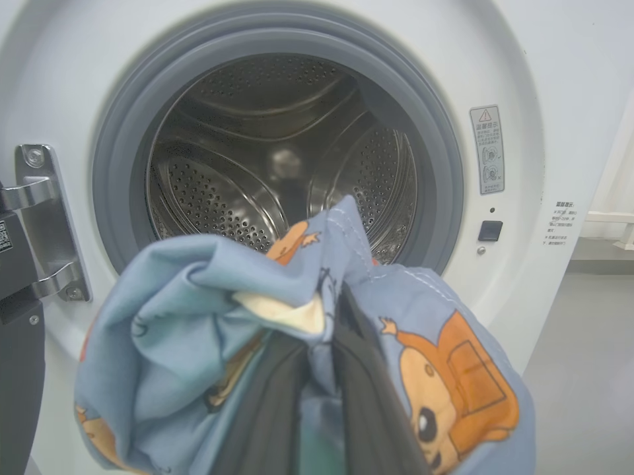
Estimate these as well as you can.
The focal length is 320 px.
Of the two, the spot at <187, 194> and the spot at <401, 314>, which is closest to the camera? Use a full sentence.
Checking the spot at <187, 194> against the spot at <401, 314>, the one with less depth is the spot at <401, 314>.

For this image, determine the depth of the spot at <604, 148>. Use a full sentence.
The image puts the spot at <604, 148> at a depth of 11.0 in.

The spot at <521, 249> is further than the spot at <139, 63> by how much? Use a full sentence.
The depth gap between the spot at <139, 63> and the farther spot at <521, 249> is 3.1 in.

